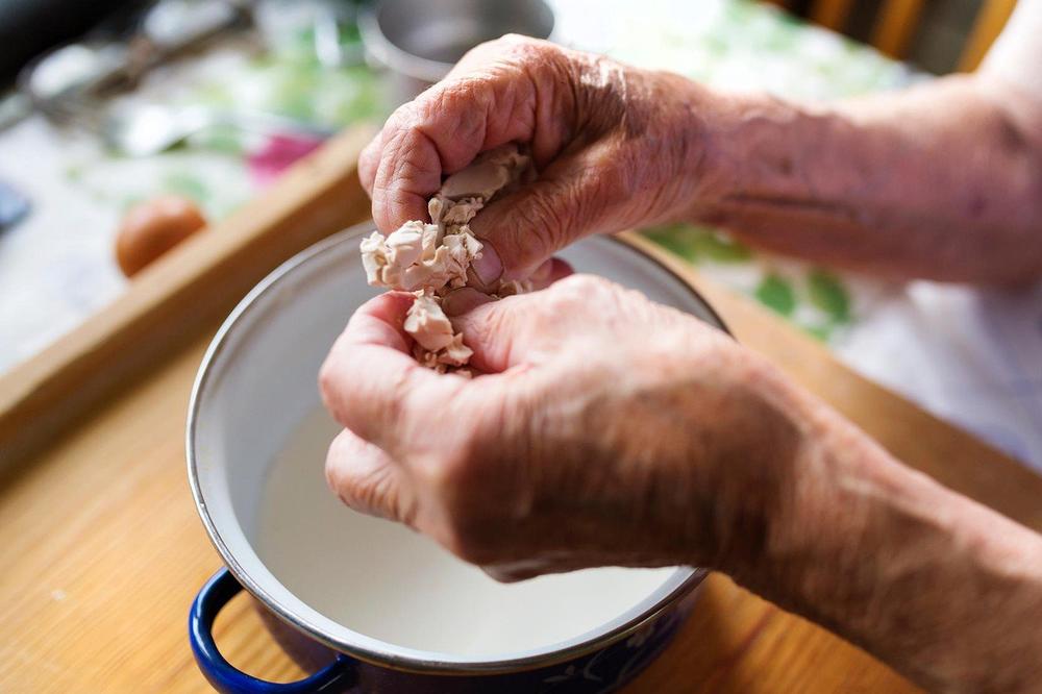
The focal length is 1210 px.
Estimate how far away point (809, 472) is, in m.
0.365
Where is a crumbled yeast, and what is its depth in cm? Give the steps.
Location: (444, 253)
Opposite edges: (413, 353), (488, 151)
Size in the image = √((488 - 413)² + (353 - 151)²) = 215 px
Real size ≈ 7.4 cm
Distance = focal length · real size / size in the image = 1210 · 7.4 / 215 = 41.6 cm
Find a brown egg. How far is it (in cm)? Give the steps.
Location: (154, 230)
Opposite edges: (116, 257), (194, 202)
Size in the image = √((194 - 116)² + (257 - 202)²) = 95 px
Real size ≈ 4.8 cm
Distance = focal length · real size / size in the image = 1210 · 4.8 / 95 = 61.1 cm
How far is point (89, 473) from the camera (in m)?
0.501
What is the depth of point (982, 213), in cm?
59.1
